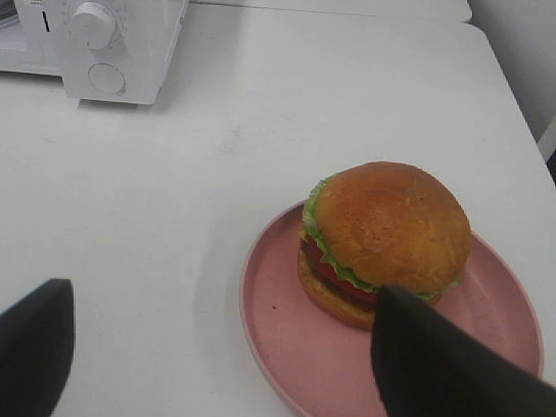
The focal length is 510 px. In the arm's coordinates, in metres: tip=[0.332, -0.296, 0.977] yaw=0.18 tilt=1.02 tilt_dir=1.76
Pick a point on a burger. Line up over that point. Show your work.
Burger: at (387, 228)
Going straight down, the gripper lands: below the picture
Gap right in the picture: about 0.102 m
Gap up in the picture: about 0.124 m
Picture right, in the arm's axes = (cos(yaw), sin(yaw)) = (cos(0.18), sin(0.18)) = (0.984, 0.179)
Picture up, in the arm's axes = (-sin(yaw), cos(yaw)) = (-0.179, 0.984)
Move = gap right * picture right + gap up * picture up = 0.102 * (0.984, 0.179) + 0.124 * (-0.179, 0.984) = (0.078, 0.140) m
New position = tip + move = (0.332, -0.296) + (0.078, 0.140) = (0.410, -0.156) m
Distance to move = sqrt(0.078^2 + 0.140^2) = 0.160 m
Already lined up (within 0.02 m)? 0.160 >= 0.02, so no
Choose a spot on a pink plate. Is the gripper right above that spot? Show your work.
Pink plate: at (311, 346)
Going straight down, the gripper lands: below the picture
Gap right in the picture: about 0.061 m
Gap up in the picture: about 0.080 m
Picture right, in the arm's axes = (cos(yaw), sin(yaw)) = (cos(0.18), sin(0.18)) = (0.984, 0.179)
Picture up, in the arm's axes = (-sin(yaw), cos(yaw)) = (-0.179, 0.984)
Move = gap right * picture right + gap up * picture up = 0.061 * (0.984, 0.179) + 0.080 * (-0.179, 0.984) = (0.046, 0.090) m
New position = tip + move = (0.332, -0.296) + (0.046, 0.090) = (0.378, -0.206) m
Distance to move = sqrt(0.046^2 + 0.090^2) = 0.101 m
Lined up (within 0.02 m)? 0.101 >= 0.02, so no
